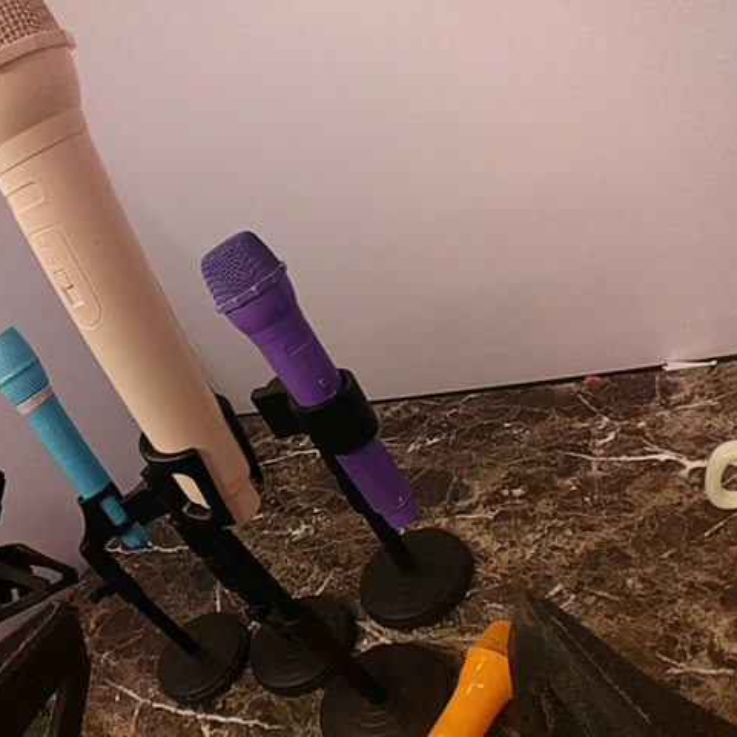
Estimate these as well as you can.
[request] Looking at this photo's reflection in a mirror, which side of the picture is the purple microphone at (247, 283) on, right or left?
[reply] right
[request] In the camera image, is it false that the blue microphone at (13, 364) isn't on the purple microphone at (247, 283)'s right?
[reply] no
